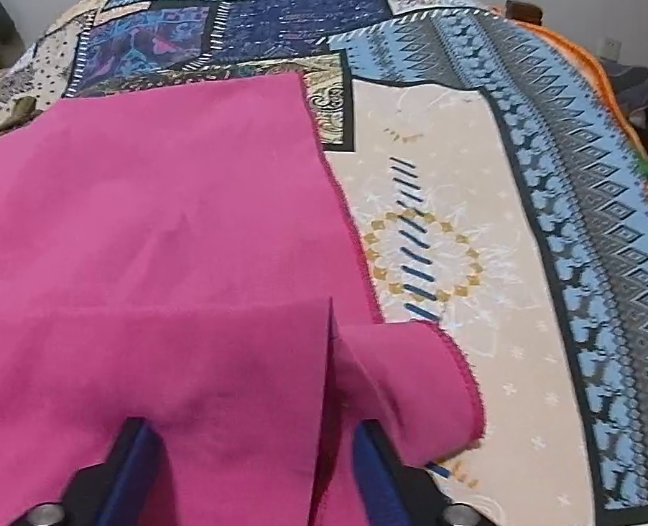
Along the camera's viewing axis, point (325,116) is 25.6 cm out.
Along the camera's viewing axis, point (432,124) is 25.5 cm out.
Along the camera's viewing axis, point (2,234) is 16.2 cm out.
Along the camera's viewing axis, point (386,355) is 11.6 cm out.
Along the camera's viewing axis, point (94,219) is 17.8 cm out.
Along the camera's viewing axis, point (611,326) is 16.3 cm out.
